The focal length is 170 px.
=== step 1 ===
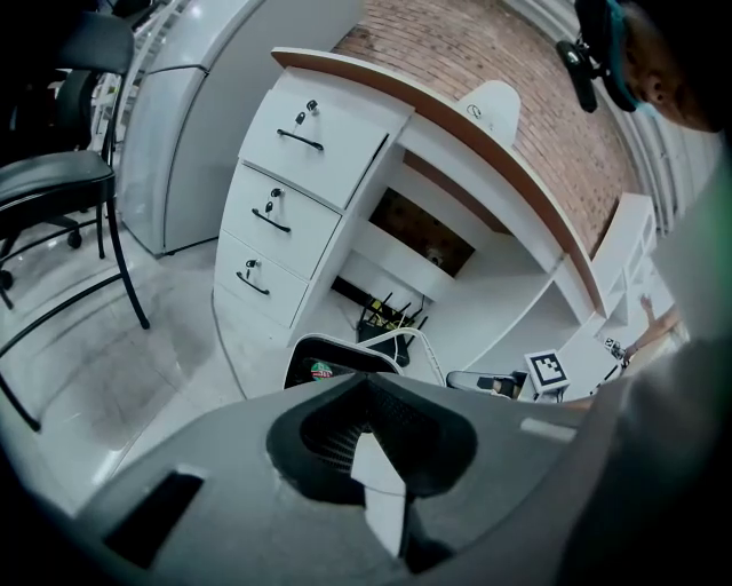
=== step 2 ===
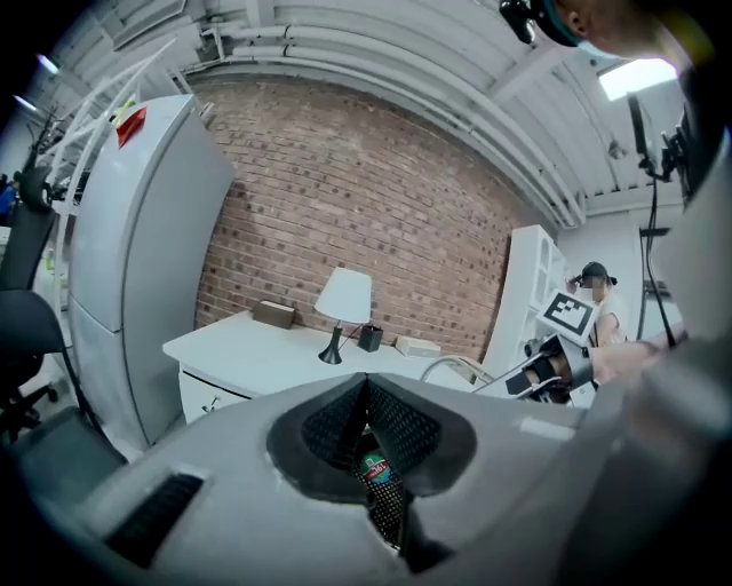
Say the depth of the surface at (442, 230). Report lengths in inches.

44.0

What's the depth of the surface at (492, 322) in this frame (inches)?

51.3

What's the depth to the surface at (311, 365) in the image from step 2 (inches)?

22.1

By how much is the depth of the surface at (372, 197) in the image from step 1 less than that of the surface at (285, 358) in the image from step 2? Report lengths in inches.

2.9

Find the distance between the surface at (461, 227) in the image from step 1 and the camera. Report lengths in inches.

26.7

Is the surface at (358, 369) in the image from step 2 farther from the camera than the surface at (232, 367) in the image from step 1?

yes

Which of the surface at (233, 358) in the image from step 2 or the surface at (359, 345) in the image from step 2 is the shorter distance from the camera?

surface at (233, 358) in the image from step 2

